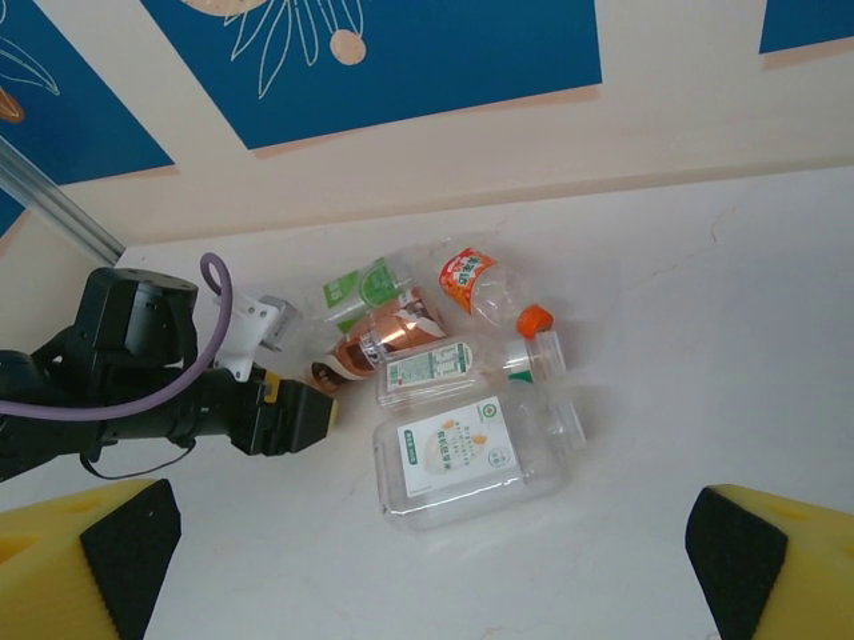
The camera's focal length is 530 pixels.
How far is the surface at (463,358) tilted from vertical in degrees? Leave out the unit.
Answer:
85
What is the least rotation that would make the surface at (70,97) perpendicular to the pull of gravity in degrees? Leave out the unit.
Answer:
89
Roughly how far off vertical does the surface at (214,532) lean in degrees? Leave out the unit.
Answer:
90
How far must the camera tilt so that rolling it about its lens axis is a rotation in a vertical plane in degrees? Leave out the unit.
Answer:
49
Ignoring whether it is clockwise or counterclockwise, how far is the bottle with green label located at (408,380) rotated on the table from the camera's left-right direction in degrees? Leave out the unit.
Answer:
7
